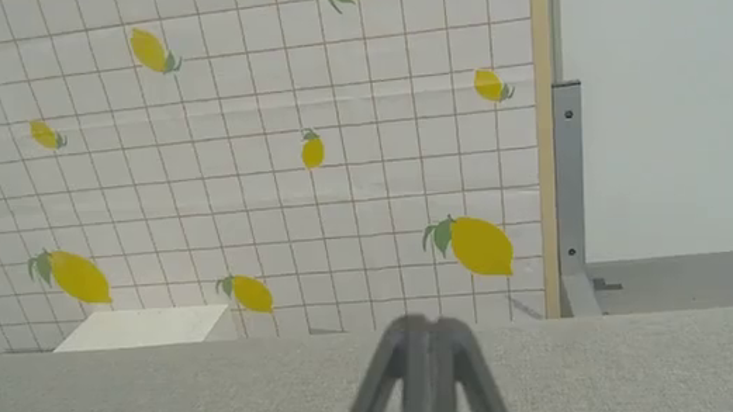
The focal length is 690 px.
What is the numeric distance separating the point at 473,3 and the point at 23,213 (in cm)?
66.7

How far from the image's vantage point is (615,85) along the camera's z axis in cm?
95.8

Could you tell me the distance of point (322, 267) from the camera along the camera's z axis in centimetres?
93.4

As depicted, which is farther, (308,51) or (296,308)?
(296,308)

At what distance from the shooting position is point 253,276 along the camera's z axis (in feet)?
3.142

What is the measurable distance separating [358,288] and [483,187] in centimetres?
22.1

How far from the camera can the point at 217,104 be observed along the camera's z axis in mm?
880

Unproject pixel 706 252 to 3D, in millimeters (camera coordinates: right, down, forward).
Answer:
(517, 70, 1018)

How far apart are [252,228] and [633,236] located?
0.564 metres

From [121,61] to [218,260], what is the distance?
0.922 feet

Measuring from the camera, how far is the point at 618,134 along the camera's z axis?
980 millimetres

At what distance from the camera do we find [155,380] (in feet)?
1.333

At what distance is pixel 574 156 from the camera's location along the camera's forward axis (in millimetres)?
978

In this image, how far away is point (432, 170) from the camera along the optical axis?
85.9cm

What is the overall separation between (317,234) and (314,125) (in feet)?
0.475

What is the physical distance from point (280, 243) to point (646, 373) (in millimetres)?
646

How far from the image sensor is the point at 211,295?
982 millimetres

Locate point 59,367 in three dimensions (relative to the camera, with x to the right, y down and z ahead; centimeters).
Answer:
(-19.7, 10.5, 44.7)

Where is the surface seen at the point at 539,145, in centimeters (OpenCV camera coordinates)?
(20.8, -7.1, 82.6)

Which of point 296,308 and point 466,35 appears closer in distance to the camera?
point 466,35

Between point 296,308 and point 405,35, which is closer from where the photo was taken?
point 405,35
